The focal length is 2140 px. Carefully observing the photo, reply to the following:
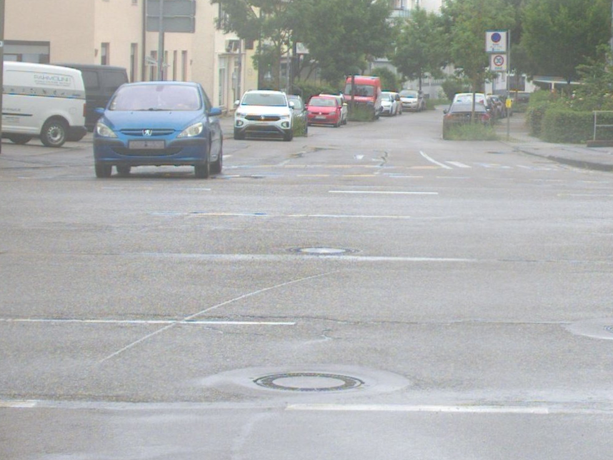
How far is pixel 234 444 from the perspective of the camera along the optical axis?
11.3 metres

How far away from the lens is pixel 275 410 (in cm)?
1233

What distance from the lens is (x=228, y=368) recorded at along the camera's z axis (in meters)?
13.9

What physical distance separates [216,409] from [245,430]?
65cm

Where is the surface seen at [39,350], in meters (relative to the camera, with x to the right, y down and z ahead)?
(-1.82, 0.82, 14.72)

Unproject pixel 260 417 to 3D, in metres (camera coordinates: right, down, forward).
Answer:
(-0.26, 1.06, 12.20)

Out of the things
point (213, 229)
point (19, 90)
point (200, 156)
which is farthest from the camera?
point (19, 90)

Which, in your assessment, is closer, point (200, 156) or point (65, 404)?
point (65, 404)

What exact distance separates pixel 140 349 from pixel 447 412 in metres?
3.24

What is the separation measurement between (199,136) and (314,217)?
8.13 meters

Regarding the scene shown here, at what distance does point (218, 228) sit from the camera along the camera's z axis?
907 inches

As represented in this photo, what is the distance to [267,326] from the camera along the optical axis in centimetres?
1591

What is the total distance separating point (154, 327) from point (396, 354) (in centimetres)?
218

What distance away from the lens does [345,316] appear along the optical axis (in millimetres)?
16478

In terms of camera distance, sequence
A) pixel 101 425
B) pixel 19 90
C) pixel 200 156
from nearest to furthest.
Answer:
pixel 101 425
pixel 200 156
pixel 19 90

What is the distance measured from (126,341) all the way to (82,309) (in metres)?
1.98

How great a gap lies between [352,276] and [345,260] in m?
1.22

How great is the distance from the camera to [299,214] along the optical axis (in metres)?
24.6

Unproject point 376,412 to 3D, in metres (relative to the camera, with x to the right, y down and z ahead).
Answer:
(0.41, 1.05, 12.39)

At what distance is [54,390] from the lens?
1327 cm

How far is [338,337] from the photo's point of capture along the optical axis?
1544 cm

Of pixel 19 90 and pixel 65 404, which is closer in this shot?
pixel 65 404
